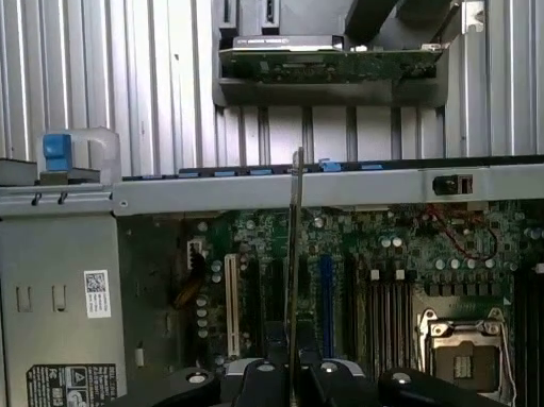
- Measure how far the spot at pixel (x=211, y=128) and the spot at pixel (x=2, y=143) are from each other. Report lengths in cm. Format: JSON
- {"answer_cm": 19.8}
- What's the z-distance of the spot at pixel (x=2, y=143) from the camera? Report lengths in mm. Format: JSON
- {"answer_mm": 382}
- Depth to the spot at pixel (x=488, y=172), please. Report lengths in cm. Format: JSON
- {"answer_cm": 21.1}
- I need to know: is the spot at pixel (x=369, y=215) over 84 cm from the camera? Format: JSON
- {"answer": false}
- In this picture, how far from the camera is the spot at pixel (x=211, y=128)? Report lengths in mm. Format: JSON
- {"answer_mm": 382}
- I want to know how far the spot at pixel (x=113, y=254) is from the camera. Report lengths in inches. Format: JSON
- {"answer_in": 8.5}
